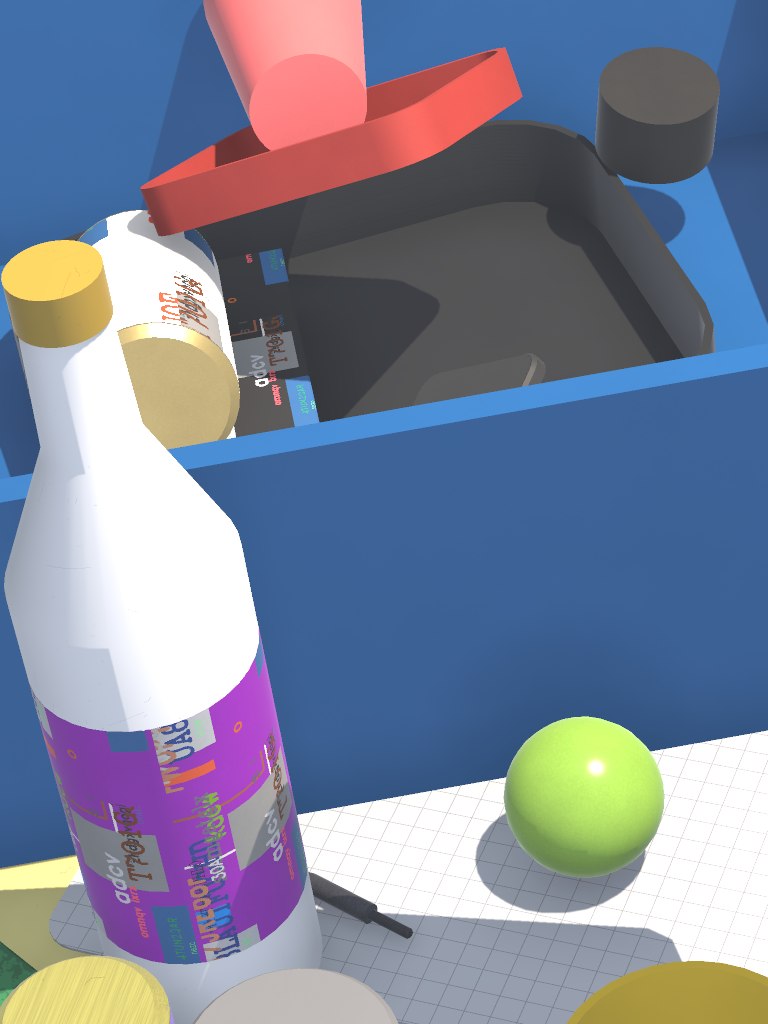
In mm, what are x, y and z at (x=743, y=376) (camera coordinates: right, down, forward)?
(121, -46, 1009)

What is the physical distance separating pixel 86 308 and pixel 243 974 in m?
0.267

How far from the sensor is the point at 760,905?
105.2 cm

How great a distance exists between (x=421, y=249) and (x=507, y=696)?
1.111 feet

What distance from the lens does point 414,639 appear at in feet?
3.496

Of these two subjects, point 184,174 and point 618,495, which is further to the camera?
point 184,174

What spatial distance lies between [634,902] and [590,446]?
0.166 metres

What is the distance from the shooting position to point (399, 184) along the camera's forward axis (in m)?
1.371

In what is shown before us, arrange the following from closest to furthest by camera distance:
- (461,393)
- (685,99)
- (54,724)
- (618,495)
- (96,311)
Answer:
(96,311) < (54,724) < (618,495) < (461,393) < (685,99)

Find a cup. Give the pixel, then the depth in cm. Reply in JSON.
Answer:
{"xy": [293, 64], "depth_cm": 122.1}

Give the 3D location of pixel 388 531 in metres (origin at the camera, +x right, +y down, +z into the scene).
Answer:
(0.002, 0.007, 1.033)

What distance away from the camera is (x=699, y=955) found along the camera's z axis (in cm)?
103.8

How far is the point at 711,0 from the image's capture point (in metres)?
1.365

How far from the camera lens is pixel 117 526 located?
90.6cm

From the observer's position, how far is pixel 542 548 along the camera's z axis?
1.046m

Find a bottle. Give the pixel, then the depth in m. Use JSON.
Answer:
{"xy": [147, 666], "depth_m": 0.923}

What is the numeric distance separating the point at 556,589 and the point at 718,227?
351mm

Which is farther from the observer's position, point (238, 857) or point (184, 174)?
point (184, 174)

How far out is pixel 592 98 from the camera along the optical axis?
1.390 metres
